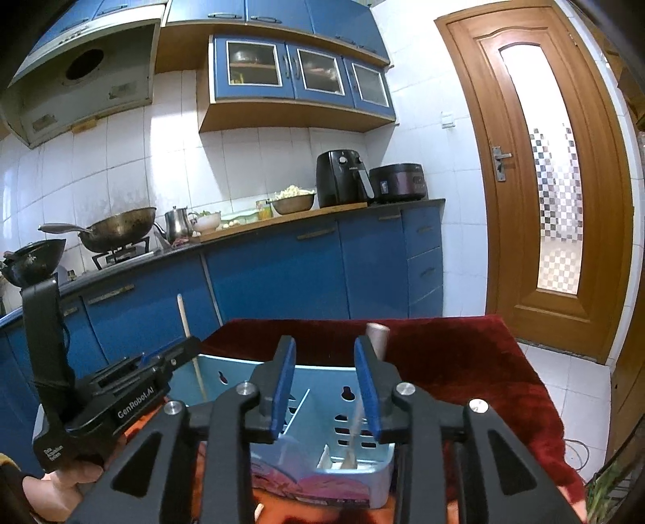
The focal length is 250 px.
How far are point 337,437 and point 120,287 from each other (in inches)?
24.31

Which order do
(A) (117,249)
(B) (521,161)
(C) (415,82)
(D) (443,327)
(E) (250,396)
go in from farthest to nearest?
(C) (415,82) → (B) (521,161) → (A) (117,249) → (D) (443,327) → (E) (250,396)

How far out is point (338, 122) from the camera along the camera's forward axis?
122.4 centimetres

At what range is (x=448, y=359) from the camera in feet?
0.96

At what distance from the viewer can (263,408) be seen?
0.07 m

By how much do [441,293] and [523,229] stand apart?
64.8 cm

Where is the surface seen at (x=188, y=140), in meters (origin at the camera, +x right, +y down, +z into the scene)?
(-0.639, -0.663, 0.909)

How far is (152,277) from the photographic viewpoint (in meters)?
0.53

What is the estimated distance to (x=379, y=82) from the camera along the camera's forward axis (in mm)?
1135

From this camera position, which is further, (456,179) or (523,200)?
(456,179)

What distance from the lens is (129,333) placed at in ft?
1.65

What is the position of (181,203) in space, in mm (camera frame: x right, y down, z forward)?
(-644, -347, 956)

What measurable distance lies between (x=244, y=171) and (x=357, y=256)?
71.1 centimetres

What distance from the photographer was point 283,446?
0.382 feet

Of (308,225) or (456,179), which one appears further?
(456,179)

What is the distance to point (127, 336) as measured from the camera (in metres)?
0.50

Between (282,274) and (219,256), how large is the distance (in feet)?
0.68

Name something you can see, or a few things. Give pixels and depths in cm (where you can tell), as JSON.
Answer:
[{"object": "wooden stick-like utensil", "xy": [183, 317], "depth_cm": 21.6}, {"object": "wooden door", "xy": [544, 181]}, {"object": "air fryer", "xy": [343, 177], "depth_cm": 106.4}, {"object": "red cloth", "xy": [452, 363], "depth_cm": 28.2}, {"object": "wok", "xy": [121, 226], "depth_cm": 55.5}, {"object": "pale handle", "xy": [377, 339]}]
